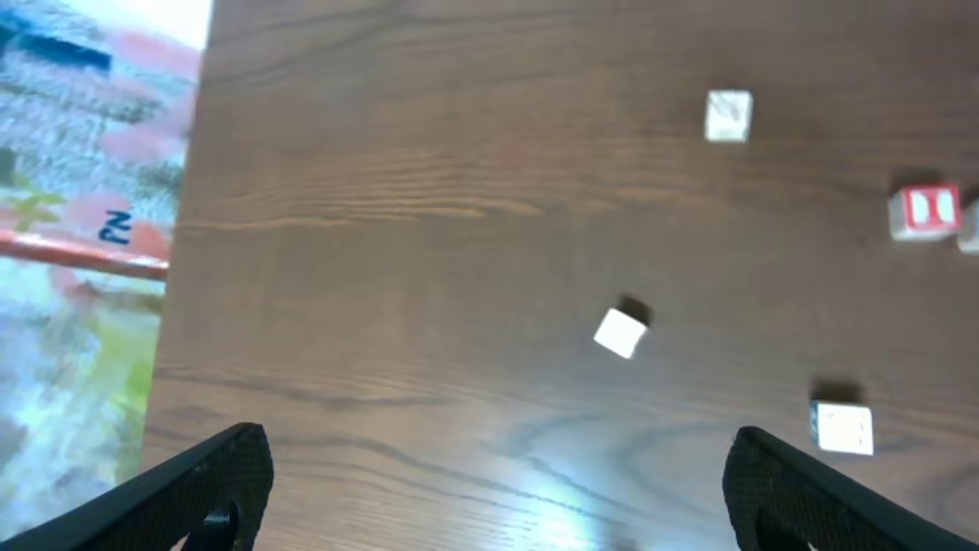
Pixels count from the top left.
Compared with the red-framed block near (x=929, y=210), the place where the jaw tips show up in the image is lower.
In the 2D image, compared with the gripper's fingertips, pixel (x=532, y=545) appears lower.
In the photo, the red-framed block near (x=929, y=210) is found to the right of the gripper.
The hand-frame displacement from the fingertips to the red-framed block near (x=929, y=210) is 301 mm to the right, 36 mm down and 255 mm forward.
